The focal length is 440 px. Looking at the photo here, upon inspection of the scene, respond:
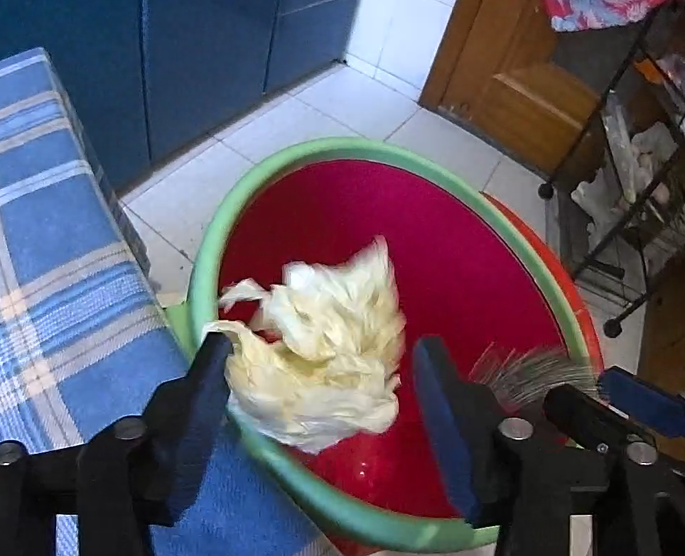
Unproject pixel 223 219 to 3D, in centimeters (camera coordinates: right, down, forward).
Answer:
(-5.8, -2.8, 20.7)

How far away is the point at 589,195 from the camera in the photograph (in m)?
0.926

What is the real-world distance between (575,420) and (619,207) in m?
0.746

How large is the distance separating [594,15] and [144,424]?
1.029m

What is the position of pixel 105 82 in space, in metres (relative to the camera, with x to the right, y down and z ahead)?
(-0.405, -0.325, 0.613)

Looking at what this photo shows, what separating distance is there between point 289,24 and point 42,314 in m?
1.021

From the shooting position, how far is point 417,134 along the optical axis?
120.1 cm

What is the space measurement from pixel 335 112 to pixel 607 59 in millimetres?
775

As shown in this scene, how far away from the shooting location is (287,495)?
0.148 metres

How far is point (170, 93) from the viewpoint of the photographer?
775 mm

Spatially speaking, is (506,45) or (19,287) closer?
(19,287)

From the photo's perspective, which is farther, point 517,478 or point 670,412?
point 670,412

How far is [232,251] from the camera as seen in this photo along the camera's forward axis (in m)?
0.217

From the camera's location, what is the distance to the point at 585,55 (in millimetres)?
903

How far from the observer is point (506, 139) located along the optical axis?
3.999 feet

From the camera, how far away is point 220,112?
3.168ft

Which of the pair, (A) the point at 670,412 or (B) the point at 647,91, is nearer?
(A) the point at 670,412

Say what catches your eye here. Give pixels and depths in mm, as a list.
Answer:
- crumpled cream paper wad (324, 356): 139 mm
